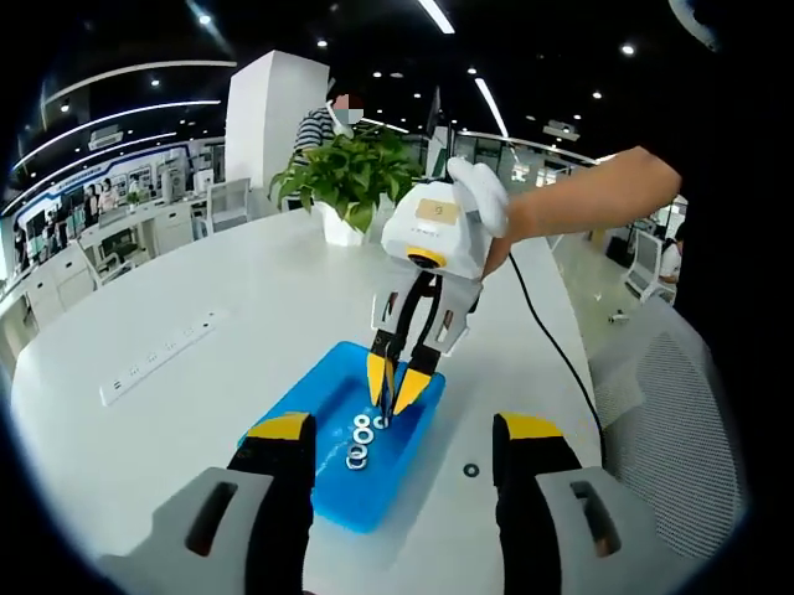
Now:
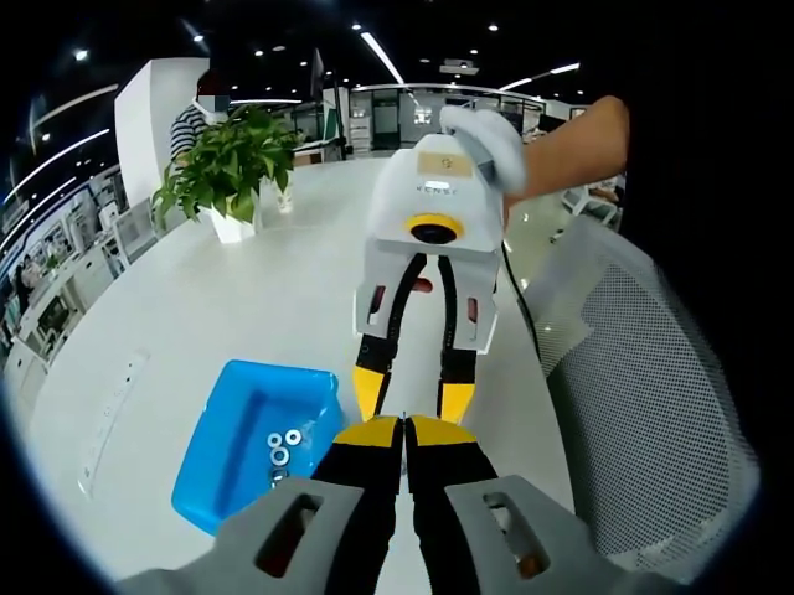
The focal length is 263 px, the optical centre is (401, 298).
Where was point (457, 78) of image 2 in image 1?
[558, 141]
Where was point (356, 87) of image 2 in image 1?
[462, 131]
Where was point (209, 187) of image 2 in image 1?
[333, 188]
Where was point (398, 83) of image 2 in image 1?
[503, 136]
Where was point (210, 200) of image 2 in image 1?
[333, 200]
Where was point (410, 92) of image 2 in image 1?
[512, 147]
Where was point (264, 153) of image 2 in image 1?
[392, 174]
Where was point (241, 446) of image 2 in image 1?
[324, 418]
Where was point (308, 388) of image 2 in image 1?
hidden
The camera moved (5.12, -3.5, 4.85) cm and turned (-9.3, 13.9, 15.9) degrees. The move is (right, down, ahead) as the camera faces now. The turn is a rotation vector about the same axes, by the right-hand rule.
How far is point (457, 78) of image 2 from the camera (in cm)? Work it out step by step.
Same point in image 1: (558, 141)
Lens distortion: too large to triangulate
Depth ≈ 416.3 cm
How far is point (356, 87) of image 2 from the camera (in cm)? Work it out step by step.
Same point in image 1: (462, 131)
Lens distortion: too large to triangulate
Depth ≈ 449.3 cm
